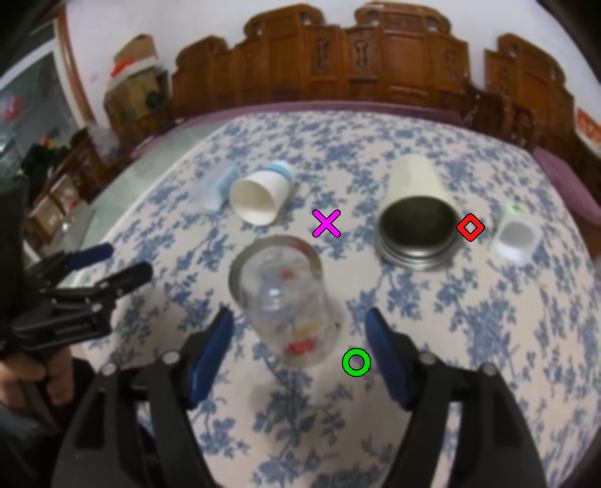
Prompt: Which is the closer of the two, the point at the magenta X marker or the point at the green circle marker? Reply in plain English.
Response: Of the point at the magenta X marker and the point at the green circle marker, the camera is closer to the point at the green circle marker.

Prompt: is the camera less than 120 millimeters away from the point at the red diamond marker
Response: no

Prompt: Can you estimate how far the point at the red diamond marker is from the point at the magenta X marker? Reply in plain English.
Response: Taking depth into account, the point at the magenta X marker and the point at the red diamond marker are 202 millimeters apart.

